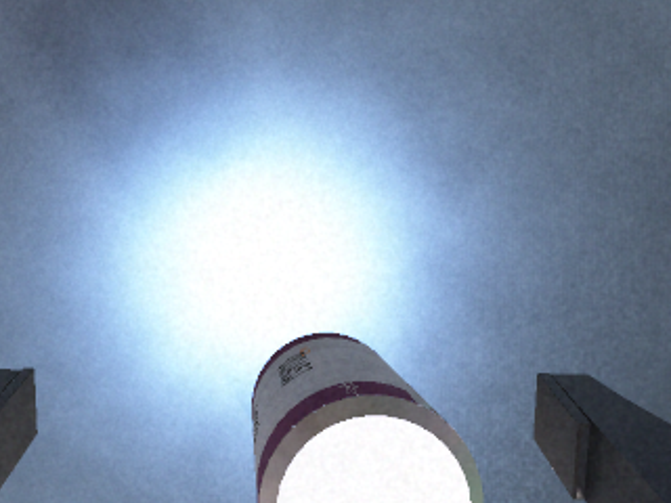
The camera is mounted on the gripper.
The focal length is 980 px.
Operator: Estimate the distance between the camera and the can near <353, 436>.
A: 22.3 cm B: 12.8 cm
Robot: A: 22.3 cm
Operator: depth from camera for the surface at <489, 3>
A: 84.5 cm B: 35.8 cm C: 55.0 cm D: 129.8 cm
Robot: B: 35.8 cm
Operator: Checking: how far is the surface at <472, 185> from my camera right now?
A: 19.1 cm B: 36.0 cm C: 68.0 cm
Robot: B: 36.0 cm
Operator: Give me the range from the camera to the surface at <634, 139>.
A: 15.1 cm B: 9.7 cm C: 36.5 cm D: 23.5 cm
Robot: C: 36.5 cm
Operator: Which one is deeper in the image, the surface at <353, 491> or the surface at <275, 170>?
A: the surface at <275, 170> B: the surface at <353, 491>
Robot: A: the surface at <275, 170>
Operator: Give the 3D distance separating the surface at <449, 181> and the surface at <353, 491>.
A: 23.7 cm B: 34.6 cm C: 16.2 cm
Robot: C: 16.2 cm
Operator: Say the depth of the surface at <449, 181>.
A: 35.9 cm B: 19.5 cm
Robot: A: 35.9 cm
